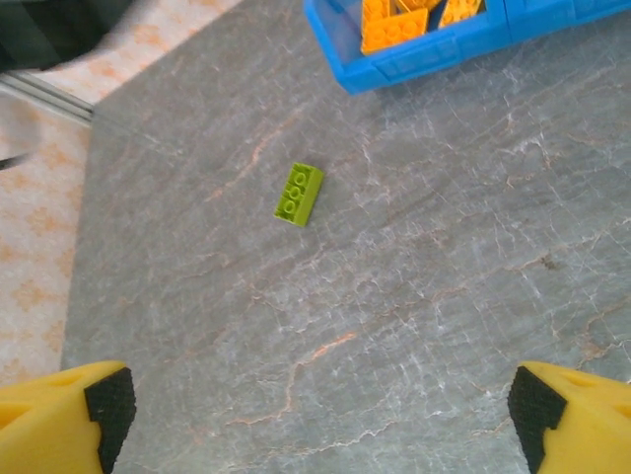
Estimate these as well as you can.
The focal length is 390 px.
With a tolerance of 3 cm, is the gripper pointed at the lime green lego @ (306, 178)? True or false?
False.
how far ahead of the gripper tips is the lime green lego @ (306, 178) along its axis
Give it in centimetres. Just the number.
33.1
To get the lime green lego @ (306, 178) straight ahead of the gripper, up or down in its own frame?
down
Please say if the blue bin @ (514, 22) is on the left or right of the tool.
right
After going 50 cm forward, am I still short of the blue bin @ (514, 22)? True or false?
False.
